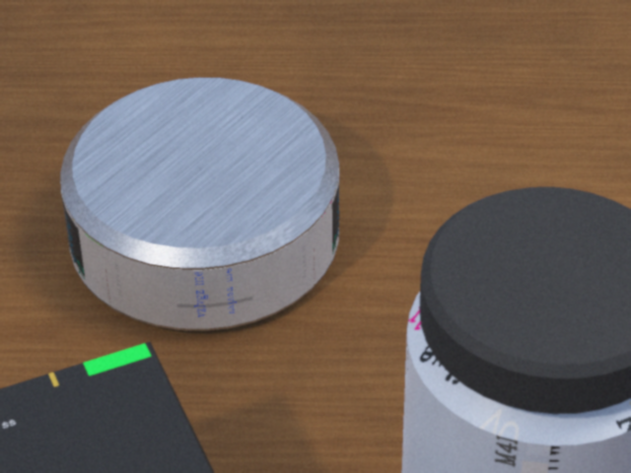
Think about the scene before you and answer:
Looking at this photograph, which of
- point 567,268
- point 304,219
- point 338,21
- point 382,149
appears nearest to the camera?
point 567,268

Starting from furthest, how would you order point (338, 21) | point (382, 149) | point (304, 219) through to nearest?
point (338, 21), point (382, 149), point (304, 219)

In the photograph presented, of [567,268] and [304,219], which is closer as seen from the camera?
[567,268]

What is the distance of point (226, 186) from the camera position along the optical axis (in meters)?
0.562

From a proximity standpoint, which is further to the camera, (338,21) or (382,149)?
(338,21)

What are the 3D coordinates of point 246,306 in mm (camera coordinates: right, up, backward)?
(-20, -21, -559)

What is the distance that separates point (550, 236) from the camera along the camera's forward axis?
0.400 metres

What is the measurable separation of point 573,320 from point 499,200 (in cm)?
3.8

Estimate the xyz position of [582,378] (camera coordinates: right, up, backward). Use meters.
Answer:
(0.053, -0.028, -0.374)

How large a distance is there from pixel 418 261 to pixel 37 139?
0.454ft

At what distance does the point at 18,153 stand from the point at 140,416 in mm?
186

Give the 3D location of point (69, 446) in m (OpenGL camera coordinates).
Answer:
(-0.060, -0.051, -0.457)

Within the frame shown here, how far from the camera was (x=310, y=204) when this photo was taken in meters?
0.557

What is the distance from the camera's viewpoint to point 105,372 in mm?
474

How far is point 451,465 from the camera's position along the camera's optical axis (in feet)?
1.324

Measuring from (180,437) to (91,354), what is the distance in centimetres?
10.9

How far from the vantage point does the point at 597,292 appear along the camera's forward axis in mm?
388

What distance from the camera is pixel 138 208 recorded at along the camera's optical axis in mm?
556

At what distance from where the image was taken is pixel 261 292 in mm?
557

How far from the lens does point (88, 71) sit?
65.6 centimetres

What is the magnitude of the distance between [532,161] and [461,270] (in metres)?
0.233
